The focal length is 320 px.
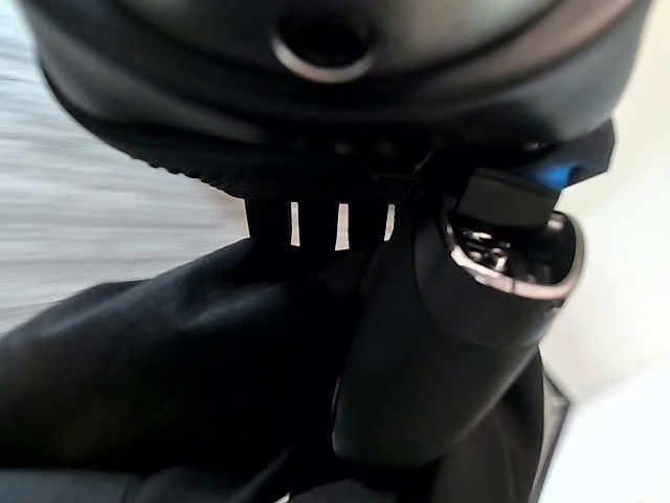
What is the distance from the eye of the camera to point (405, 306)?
69 mm

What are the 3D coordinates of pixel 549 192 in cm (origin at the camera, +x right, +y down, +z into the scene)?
(3.8, -1.4, 6.1)

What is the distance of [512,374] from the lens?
6.8 cm

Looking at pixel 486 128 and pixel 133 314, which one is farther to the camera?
pixel 133 314

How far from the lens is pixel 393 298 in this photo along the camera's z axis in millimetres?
71

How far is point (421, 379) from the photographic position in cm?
7.2

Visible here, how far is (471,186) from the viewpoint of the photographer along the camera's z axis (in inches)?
2.38

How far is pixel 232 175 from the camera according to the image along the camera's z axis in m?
0.065

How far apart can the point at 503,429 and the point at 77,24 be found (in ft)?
0.436

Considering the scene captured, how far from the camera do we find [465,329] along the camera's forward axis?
0.063 metres

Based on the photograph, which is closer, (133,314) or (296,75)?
(296,75)

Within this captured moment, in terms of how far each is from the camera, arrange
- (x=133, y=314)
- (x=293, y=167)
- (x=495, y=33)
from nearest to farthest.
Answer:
(x=495, y=33)
(x=293, y=167)
(x=133, y=314)

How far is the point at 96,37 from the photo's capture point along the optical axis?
1.63 inches

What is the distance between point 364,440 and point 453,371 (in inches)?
1.26

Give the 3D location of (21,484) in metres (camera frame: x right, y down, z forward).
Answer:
(-0.134, 0.090, 0.125)

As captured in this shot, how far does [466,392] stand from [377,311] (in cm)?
2.6

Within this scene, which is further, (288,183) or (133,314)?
(133,314)

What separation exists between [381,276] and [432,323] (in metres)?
0.017

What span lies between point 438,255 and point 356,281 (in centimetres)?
4.2

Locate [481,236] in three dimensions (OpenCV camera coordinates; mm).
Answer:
(27, -6, 66)

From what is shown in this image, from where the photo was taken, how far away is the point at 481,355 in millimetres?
65

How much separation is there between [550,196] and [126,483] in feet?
0.467

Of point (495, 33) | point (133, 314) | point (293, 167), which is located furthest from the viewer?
point (133, 314)
